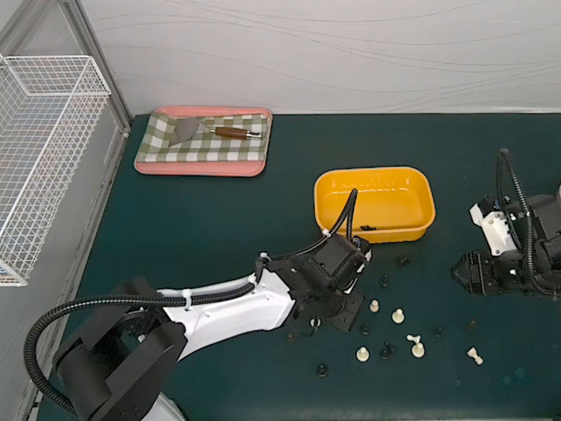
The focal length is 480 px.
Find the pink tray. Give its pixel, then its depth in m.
(177, 168), 1.129 m
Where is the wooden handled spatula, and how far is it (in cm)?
(185, 127), 120.7 cm
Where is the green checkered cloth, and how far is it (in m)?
(204, 144), 1.173 m
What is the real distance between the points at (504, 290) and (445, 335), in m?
0.222
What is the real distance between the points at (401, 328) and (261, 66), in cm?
66.5
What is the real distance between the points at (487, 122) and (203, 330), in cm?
96.4
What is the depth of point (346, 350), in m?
0.852
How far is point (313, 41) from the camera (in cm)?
111.5
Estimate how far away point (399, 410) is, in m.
0.803
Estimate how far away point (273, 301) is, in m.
0.596
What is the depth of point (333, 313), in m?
0.747
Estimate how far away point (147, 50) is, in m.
1.102
